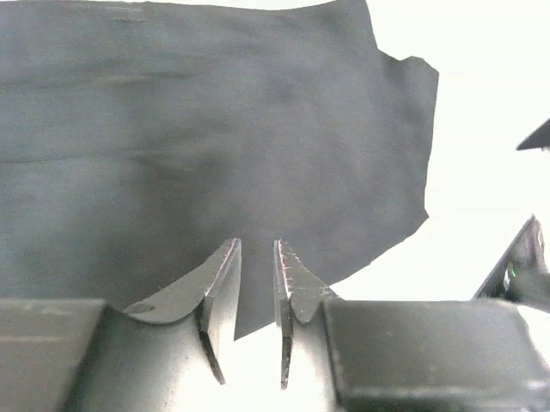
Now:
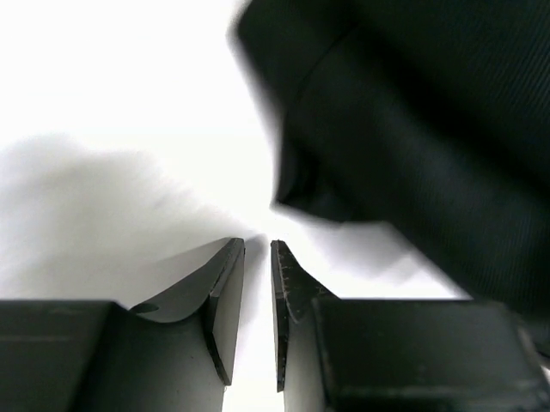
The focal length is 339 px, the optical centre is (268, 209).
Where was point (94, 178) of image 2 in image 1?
out of view
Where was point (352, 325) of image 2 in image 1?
on the gripper
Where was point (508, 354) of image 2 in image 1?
on the gripper
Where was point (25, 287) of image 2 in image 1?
out of view
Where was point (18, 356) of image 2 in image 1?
on the gripper
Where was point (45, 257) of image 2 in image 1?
out of view
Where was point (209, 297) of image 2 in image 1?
on the gripper
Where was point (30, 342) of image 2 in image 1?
on the gripper
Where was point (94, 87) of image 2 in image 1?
out of view
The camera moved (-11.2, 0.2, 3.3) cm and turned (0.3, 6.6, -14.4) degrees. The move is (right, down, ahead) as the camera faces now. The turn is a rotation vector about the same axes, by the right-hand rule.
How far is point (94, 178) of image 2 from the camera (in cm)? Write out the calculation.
Match in image 1: out of view, so can't triangulate
Depth by eye ≈ 11.0 cm
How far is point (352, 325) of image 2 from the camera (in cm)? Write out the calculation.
Match in image 1: it moves with the camera, so can't triangulate
Depth by eye ≈ 3.3 cm
